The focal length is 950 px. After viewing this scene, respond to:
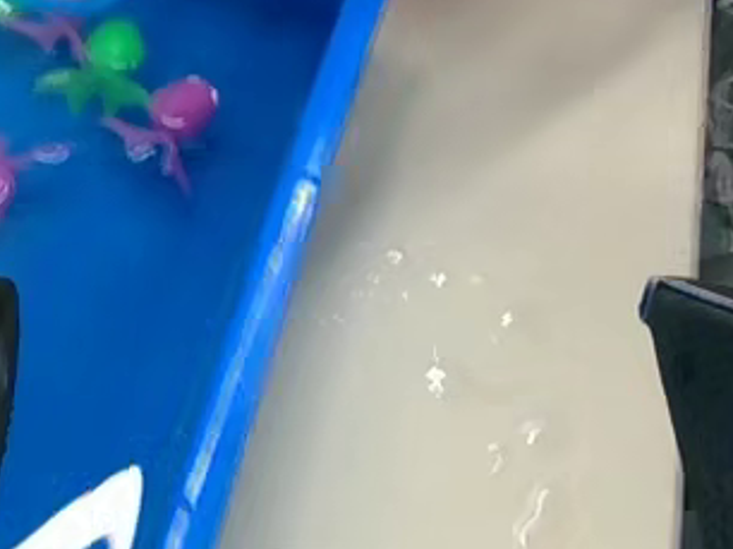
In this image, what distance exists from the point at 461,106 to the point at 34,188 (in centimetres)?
17.0

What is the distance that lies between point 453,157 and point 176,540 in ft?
0.699

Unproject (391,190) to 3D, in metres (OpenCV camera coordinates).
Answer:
(0.008, -0.029, 0.338)

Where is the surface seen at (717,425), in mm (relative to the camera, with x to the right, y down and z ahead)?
(33, 14, 90)

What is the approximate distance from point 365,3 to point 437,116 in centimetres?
10.9

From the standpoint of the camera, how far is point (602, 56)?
40.6cm

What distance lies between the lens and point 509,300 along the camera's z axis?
1.068 feet

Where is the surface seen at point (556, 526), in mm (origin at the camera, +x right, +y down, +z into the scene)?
(58, 77, 288)

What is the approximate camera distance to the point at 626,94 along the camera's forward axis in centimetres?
39.7

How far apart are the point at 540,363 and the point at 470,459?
4.4cm

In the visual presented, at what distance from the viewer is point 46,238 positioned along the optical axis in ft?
0.875

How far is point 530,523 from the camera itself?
285 mm

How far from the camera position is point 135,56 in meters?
0.288

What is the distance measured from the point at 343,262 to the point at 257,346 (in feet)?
0.370

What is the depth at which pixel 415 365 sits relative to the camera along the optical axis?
0.994 ft

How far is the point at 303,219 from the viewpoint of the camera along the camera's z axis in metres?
0.226

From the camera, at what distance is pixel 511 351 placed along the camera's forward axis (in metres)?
0.315
